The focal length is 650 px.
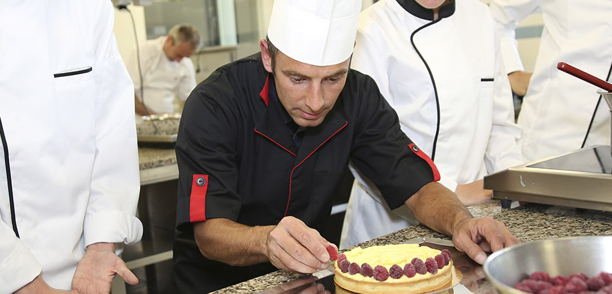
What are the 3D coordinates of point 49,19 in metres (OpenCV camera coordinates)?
(-0.64, -0.32, 1.59)

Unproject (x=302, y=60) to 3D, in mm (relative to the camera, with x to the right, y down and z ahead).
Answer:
(-8, -195, 1455)

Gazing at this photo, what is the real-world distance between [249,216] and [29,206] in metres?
0.54

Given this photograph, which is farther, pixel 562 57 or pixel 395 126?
pixel 562 57

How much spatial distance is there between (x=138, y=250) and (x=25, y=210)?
137 cm

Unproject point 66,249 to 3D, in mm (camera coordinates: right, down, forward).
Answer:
(-589, 253, 1588)

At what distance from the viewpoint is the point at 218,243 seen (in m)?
1.42

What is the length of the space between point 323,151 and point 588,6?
1.37 m

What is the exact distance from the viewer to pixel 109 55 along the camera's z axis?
5.57ft

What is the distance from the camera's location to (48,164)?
5.08 feet

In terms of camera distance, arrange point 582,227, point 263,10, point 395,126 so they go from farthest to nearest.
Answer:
point 263,10
point 395,126
point 582,227

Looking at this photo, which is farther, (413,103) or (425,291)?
(413,103)

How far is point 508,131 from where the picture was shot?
2165 mm

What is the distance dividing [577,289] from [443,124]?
1.27 m

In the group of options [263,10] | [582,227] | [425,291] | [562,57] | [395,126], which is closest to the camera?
[425,291]

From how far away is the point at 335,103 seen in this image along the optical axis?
1689 mm

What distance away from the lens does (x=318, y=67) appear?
146 centimetres

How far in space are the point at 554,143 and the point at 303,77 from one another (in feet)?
4.46

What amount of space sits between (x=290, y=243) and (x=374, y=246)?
0.25m

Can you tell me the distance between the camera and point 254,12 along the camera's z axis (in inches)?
184

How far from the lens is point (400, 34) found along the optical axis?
205 cm

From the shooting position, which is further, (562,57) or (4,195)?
(562,57)

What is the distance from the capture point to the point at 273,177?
5.42 ft
